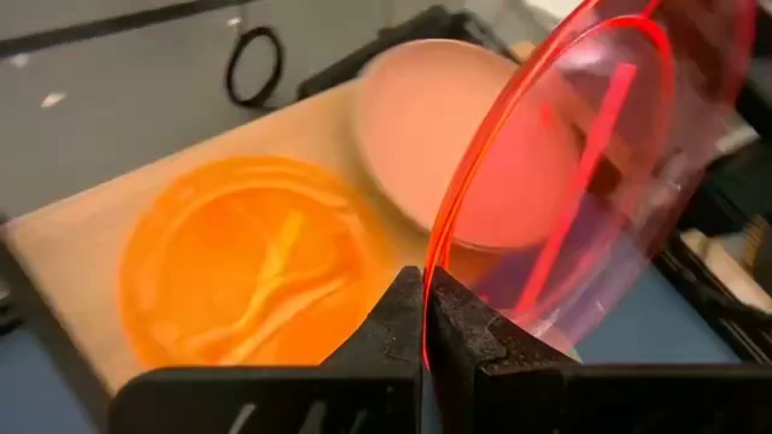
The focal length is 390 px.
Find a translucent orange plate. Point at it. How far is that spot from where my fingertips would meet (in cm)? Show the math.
Where the fingertips would meet: at (425, 289), depth ≈ 11.0 cm
Translucent orange plate: at (258, 261), depth ≈ 23.0 cm
Forward = object depth - fingertip depth = 23.0 - 11.0 = 12.0 cm
Right of the fingertips ≈ -8.7 cm
Down from the fingertips ≈ 0.4 cm
Distance = sqrt(forward^2 + right^2 + down^2) = sqrt(12.0^2 + (-8.7)^2 + 0.4^2) = 14.8 cm
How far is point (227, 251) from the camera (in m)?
0.226
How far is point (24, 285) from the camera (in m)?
0.179
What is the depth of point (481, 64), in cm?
35.5
